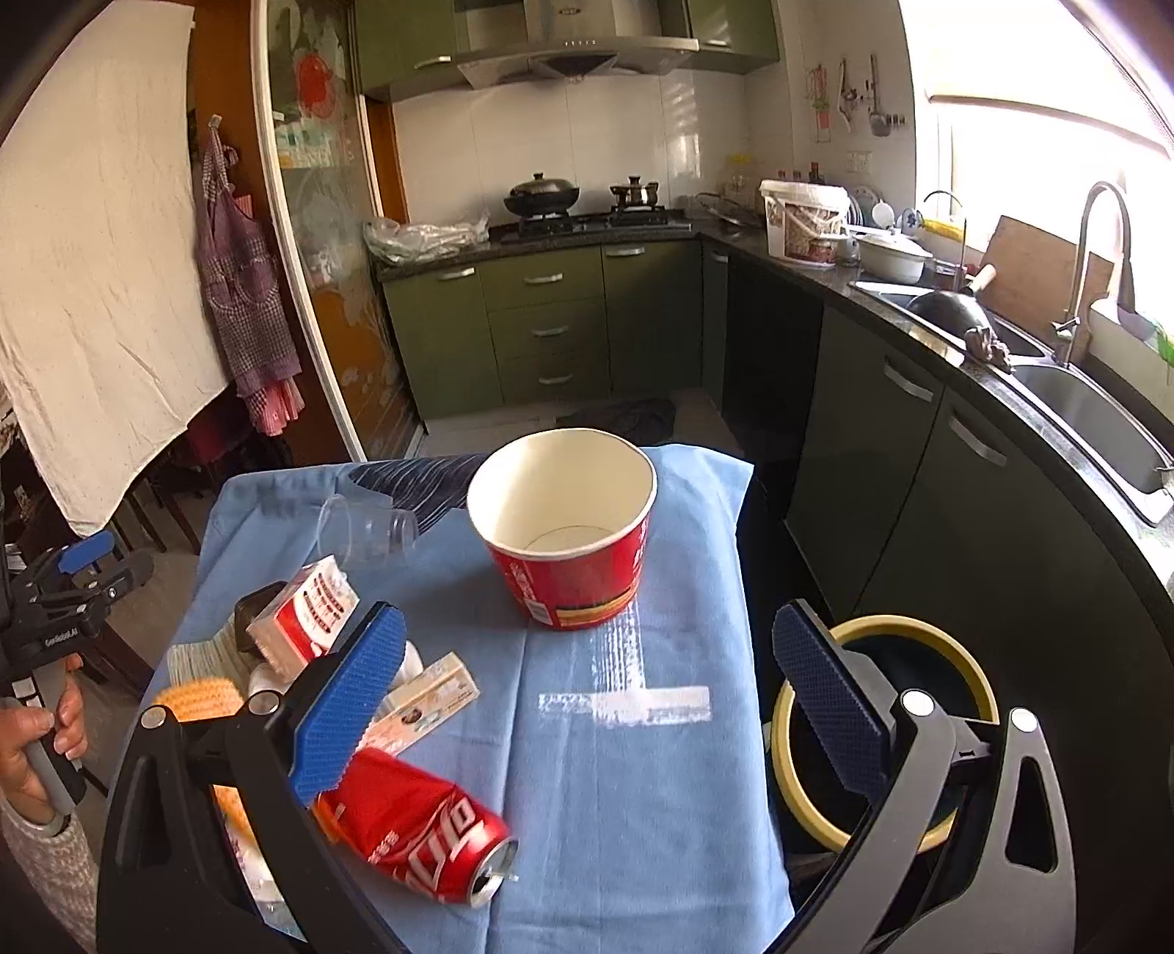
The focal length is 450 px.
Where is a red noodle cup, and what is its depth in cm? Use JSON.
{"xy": [560, 505], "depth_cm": 39.4}
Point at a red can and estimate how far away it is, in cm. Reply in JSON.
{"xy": [417, 826], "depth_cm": 17.9}
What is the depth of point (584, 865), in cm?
19.6
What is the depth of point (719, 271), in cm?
140.9
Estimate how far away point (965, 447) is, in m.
0.484
